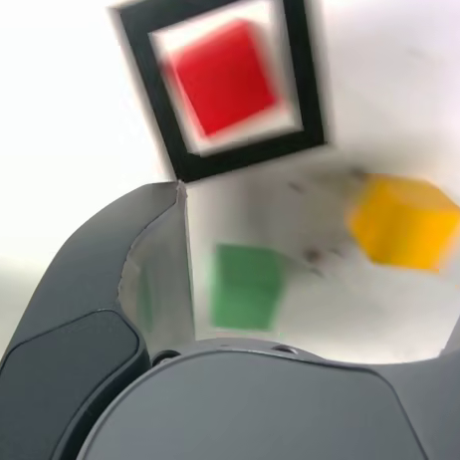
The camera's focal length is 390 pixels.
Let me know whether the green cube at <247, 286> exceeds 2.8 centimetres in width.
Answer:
yep
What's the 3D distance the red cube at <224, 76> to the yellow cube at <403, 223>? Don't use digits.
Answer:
twelve centimetres
